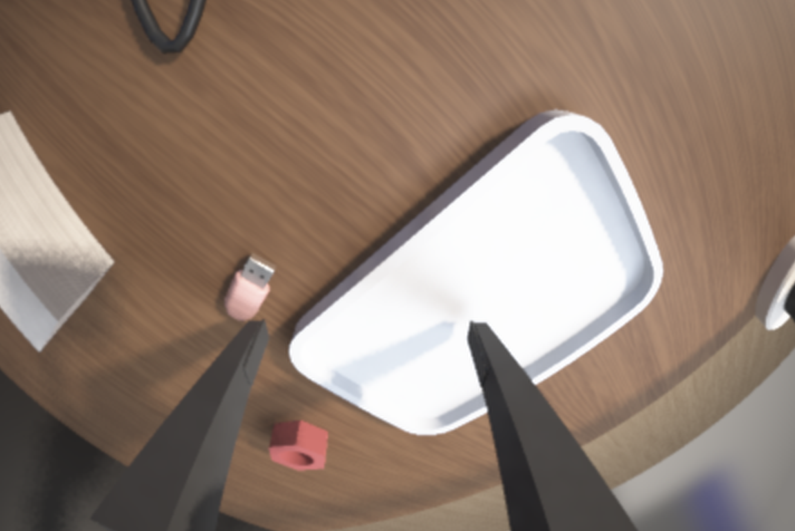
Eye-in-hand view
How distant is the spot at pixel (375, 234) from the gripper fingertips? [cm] About 4.3 cm.
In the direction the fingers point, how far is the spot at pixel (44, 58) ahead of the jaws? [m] About 0.007 m.
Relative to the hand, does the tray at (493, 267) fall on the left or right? Right.
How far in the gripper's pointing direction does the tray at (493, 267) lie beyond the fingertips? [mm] About 7 mm.
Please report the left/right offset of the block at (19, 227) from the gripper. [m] 0.163 m left.
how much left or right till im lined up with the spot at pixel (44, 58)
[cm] 15.6 cm left.
